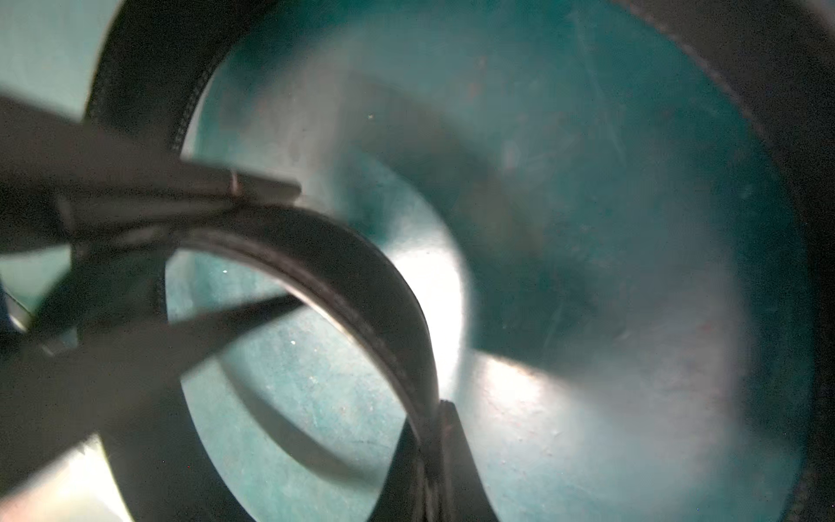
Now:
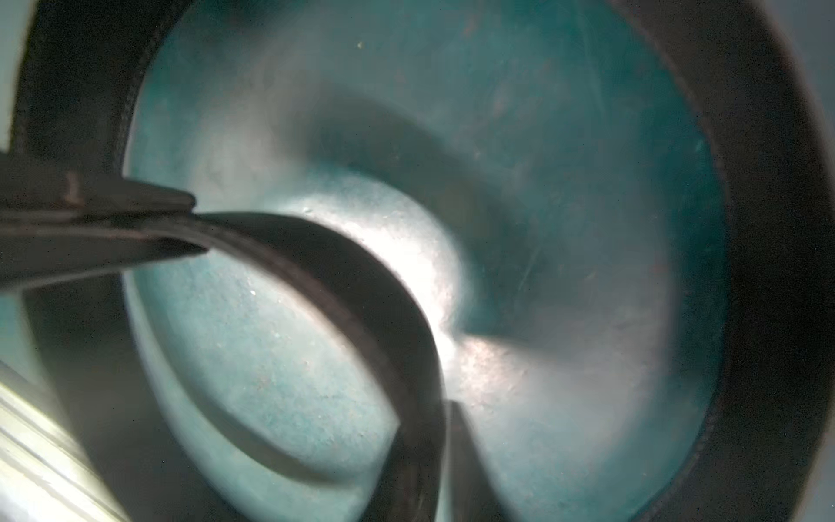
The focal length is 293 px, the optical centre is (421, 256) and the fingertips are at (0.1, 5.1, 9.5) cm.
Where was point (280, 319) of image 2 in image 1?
[316, 367]
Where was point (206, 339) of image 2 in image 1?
[257, 380]
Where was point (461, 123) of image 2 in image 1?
[472, 182]
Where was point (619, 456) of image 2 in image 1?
out of view
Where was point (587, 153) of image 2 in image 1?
[610, 206]
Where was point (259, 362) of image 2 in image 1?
[301, 405]
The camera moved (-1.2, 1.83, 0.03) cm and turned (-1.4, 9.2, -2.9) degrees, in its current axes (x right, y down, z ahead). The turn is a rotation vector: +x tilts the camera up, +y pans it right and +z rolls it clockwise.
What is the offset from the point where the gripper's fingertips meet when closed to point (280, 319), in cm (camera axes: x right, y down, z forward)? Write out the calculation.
In image 1: (316, 367)
Lens distortion: small, but non-square pixels can throw off triangulation
Depth by eye ≈ 13.5 cm
Right of the camera ≈ -6.5 cm
Down from the camera ≈ 2.7 cm
From the fingertips = (right, down, depth) − fingertips = (-6.5, 2.7, 13.5) − (0.1, 5.1, 9.5) = (-6.6, -2.4, 4.0) cm
Would closing now pinch that exact spot? no
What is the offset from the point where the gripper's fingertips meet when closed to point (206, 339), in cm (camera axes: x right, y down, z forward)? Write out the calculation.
In image 1: (257, 380)
Lens distortion: small, but non-square pixels can throw off triangulation
Depth by eye ≈ 13.9 cm
Right of the camera ≈ -10.2 cm
Down from the camera ≈ 3.7 cm
From the fingertips = (right, down, depth) − fingertips = (-10.2, 3.7, 13.9) − (0.1, 5.1, 9.5) = (-10.3, -1.4, 4.4) cm
Would closing now pinch that exact spot? no
